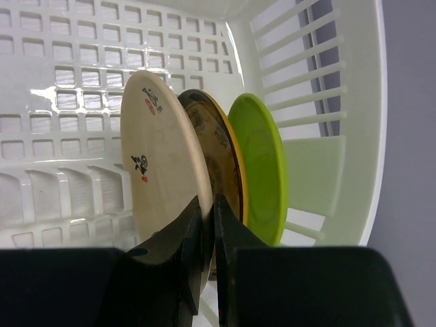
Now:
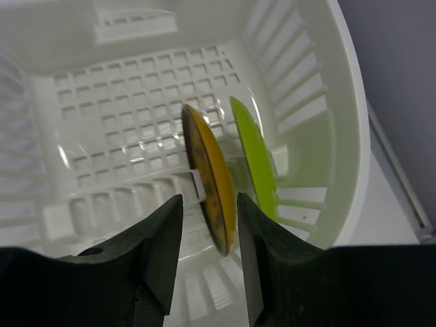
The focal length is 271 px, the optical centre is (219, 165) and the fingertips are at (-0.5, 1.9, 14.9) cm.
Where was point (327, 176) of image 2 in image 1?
[327, 205]
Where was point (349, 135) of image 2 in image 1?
[364, 171]
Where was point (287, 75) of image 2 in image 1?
[292, 85]
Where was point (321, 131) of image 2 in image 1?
[325, 158]
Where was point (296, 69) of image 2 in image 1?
[306, 83]
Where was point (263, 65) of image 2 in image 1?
[264, 63]
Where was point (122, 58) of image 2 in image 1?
out of view
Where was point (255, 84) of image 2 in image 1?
[247, 81]
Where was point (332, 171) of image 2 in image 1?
[336, 202]
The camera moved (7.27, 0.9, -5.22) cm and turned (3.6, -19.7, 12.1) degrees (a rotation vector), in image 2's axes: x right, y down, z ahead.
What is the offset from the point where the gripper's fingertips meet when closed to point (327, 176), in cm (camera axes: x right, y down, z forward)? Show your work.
Match in image 1: (327, 205)
Lens distortion: small
Corrected for the turn = (327, 205) rotated by (-3.6, 19.7, -12.1) degrees = (470, 193)
Disparity in x = 470 − 327 = 143 px
Pixels from centre = 470 − 219 = 251 px
Depth = (focal length × move right − pixels from centre × move ahead) / disparity = (271 × 7.27 − 251 × (-5.22)) / 143 = (1970.17 − (-1310.22)) / 143 = 3280.39 / 143 = 22.9 cm
Right of the camera = (x − centre x) × depth / focal length = (327 − 219) × 22.9 / 271 = 9.1 cm
Down from the camera = (y − centre y) × depth / focal length = (176 − 165) × 22.9 / 271 = 0.9 cm
Offset = (right, down, depth) − fingertips = (9.1, 0.9, 22.9) − (-0.5, 1.9, 14.9) = (9.6, -1.0, 8.0) cm
Between the fingers? no
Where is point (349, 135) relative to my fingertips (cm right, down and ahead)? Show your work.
Match in image 1: (364, 171)
Lens distortion: small
Corrected for the turn = (364, 171) rotated by (-3.6, 19.7, -12.1) degrees = (517, 141)
Disparity in x = 517 − 349 = 168 px
Pixels from centre = 517 − 219 = 298 px
Depth = (focal length × move right − pixels from centre × move ahead) / disparity = (271 × 7.27 − 298 × (-5.22)) / 168 = (1970.17 − (-1555.56)) / 168 = 3525.73 / 168 = 21.0 cm
Right of the camera = (x − centre x) × depth / focal length = (349 − 219) × 21.0 / 271 = 10.1 cm
Down from the camera = (y − centre y) × depth / focal length = (135 − 165) × 21.0 / 271 = -2.3 cm
Offset = (right, down, depth) − fingertips = (10.1, -2.3, 21.0) − (-0.5, 1.9, 14.9) = (10.6, -4.2, 6.1) cm
Between the fingers? no
